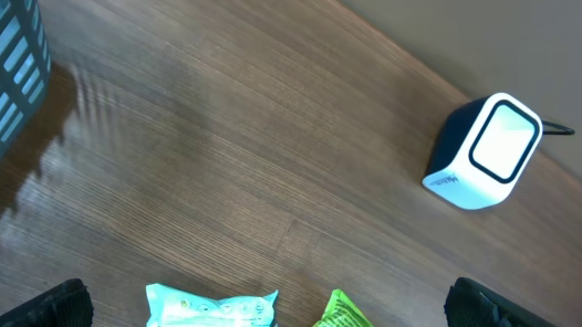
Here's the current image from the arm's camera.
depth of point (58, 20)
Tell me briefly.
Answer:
Around 34.1 centimetres.
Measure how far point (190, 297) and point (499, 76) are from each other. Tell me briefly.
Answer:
Best guess: 46.5 centimetres.
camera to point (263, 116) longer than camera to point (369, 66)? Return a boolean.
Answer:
false
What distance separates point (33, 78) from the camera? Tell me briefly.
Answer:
It's roughly 28.0 centimetres from the lens.
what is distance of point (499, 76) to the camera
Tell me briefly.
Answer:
48.6 centimetres from the camera.
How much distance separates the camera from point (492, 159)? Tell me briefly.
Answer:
42.3 centimetres from the camera.
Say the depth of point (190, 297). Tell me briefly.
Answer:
31.0 centimetres or so.
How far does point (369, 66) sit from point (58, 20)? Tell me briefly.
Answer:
Just about 35.4 centimetres.
